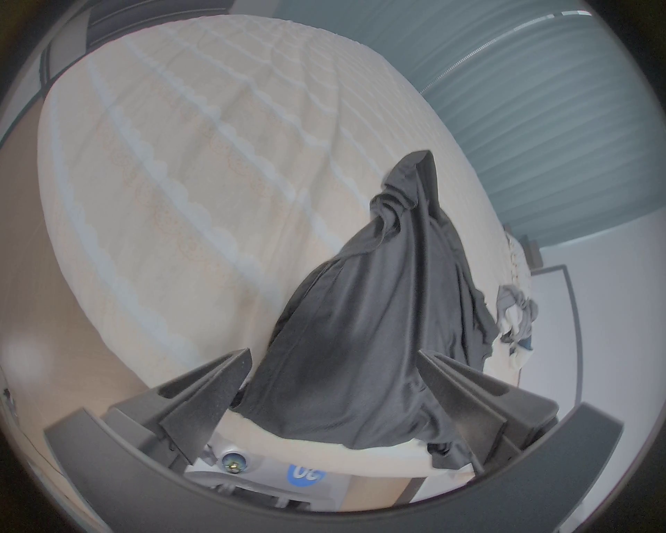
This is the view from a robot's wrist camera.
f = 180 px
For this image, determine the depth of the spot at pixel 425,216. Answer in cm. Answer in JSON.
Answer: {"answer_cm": 23.7}
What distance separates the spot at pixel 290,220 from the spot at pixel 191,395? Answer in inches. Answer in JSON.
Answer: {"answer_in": 5.3}
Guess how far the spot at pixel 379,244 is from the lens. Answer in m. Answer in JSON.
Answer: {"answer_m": 0.181}
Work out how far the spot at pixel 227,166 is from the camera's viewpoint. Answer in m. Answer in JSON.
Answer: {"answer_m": 0.129}
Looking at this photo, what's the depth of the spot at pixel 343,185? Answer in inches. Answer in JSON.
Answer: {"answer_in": 7.6}
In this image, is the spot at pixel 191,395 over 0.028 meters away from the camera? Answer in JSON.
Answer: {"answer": true}
